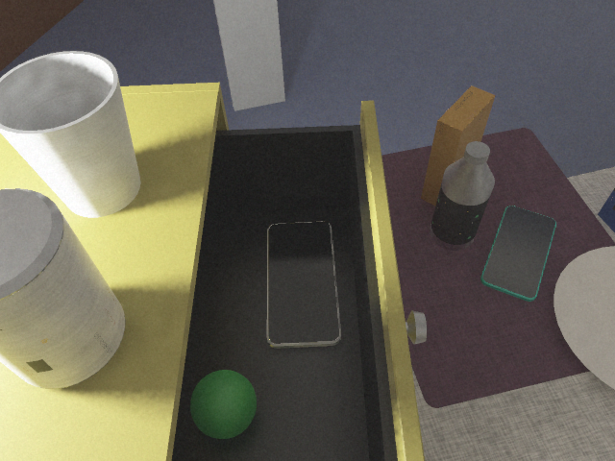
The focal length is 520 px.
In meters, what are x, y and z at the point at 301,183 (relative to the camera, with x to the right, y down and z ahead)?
(-0.007, -0.052, 0.578)

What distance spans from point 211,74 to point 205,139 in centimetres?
216.8

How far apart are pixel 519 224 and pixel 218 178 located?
1.599ft

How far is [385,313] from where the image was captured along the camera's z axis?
1.205 feet

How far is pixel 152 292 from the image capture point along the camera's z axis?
0.362m

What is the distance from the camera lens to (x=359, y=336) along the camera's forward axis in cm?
50.8

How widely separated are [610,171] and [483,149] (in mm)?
348

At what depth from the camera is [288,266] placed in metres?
0.557

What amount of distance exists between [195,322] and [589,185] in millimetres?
683

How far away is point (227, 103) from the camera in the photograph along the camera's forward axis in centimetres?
234.9

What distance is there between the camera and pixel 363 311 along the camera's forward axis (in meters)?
0.455

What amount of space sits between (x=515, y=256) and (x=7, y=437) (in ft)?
2.219

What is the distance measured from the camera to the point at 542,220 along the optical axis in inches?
31.89

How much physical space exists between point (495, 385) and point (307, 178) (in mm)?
360

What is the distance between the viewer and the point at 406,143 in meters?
2.152

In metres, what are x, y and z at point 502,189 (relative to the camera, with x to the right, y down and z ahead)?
(0.318, -0.067, 0.861)

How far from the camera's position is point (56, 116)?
39.5cm

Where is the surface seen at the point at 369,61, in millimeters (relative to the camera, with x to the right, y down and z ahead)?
(295, -806, 2497)
